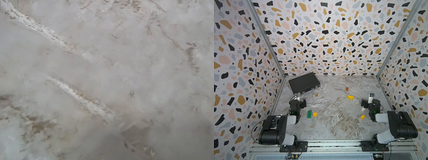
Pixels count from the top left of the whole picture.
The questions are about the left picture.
Relative to the point at (25,155), how far back does the point at (41,8) sit in centimetres? Approximately 8.0 cm.
What's the camera's distance to the point at (139,77) in centimetres? 19.0 cm.
Find the distance between the point at (142,150) and the camera. (Unit: centimetres) The point at (142,150) sits about 15.9 cm away.
